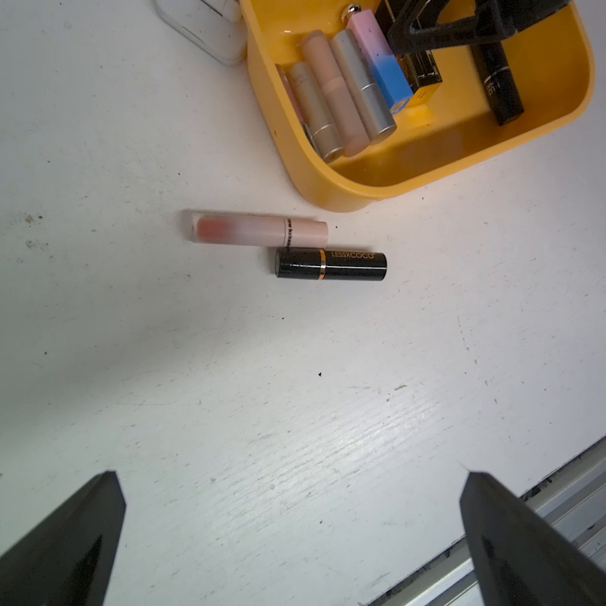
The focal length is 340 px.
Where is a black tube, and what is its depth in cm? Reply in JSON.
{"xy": [330, 266], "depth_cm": 23.2}
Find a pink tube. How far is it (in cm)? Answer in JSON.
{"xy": [257, 231], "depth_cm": 22.5}
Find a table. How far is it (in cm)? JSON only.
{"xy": [35, 342], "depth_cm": 20.1}
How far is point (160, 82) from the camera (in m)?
0.234
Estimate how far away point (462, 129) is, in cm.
29.1
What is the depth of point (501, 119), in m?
0.293
